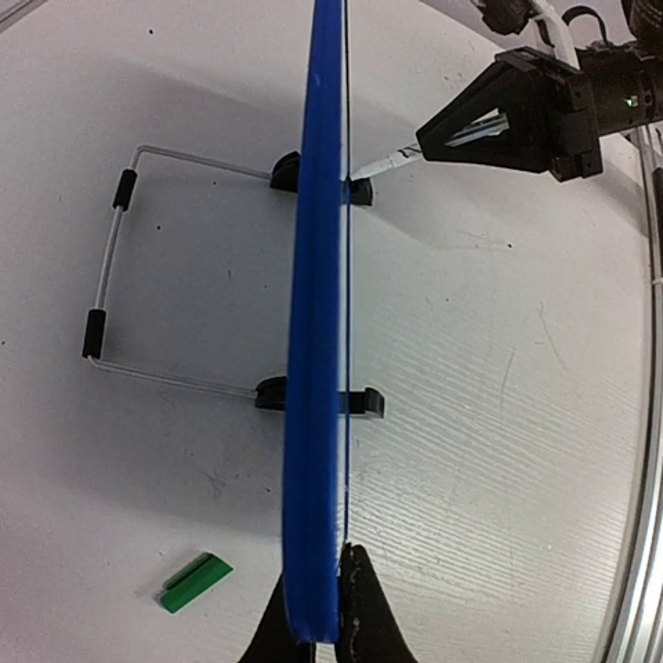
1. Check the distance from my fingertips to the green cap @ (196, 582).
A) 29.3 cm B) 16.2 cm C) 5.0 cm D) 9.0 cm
B
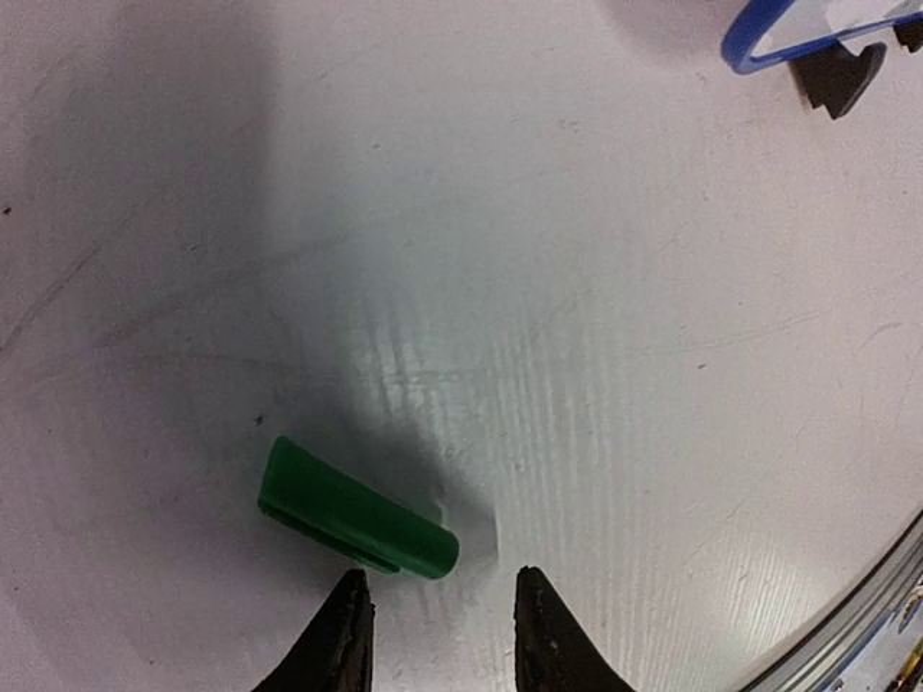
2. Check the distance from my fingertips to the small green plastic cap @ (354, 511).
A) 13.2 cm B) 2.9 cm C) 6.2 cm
B
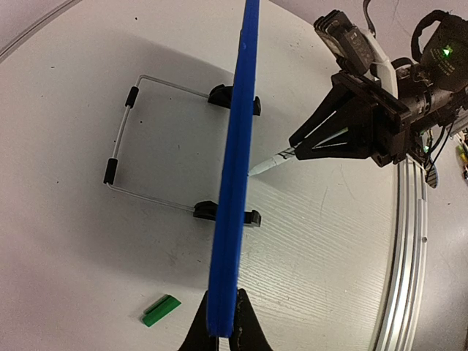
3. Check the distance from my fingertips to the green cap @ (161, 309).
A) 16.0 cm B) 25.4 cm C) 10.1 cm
A
